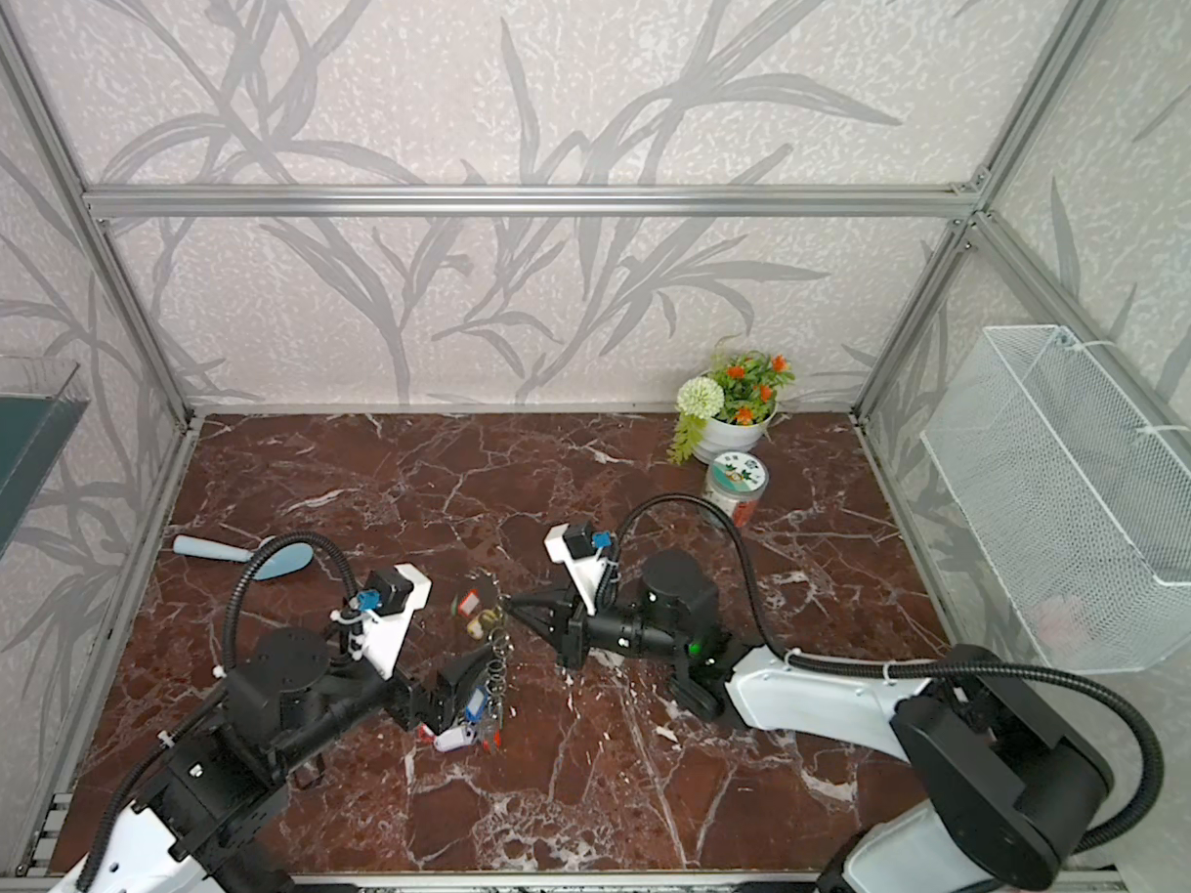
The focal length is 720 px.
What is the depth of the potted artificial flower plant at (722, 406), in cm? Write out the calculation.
Actual size ≈ 14.8 cm
Endpoints: (679, 384), (766, 428)
Apparent size = sqrt((766 - 679)^2 + (428 - 384)^2) = 97 px
Depth = focal length * actual size / apparent size = 720 * 14.8 / 97 = 109.9 cm
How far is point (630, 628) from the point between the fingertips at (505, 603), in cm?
14.5
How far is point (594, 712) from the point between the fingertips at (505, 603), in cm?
21.8
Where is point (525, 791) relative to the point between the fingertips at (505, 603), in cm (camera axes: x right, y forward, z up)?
2.3, 3.4, -22.6
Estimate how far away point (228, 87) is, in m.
0.879
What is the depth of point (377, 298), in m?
1.118
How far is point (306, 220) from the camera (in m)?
1.013
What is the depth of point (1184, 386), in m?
0.712
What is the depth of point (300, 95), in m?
0.885
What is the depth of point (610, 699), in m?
0.916
